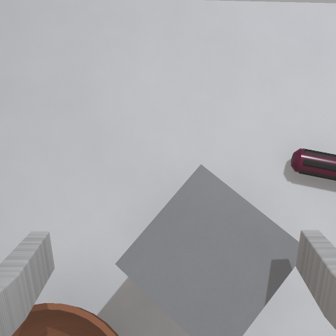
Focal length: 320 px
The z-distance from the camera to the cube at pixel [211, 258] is 0.14 metres.
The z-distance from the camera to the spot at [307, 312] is 0.18 metres.
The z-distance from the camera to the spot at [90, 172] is 0.22 metres.
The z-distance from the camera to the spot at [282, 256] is 0.14 metres.
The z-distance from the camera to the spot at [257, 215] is 0.14 metres.
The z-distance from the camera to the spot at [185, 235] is 0.14 metres.
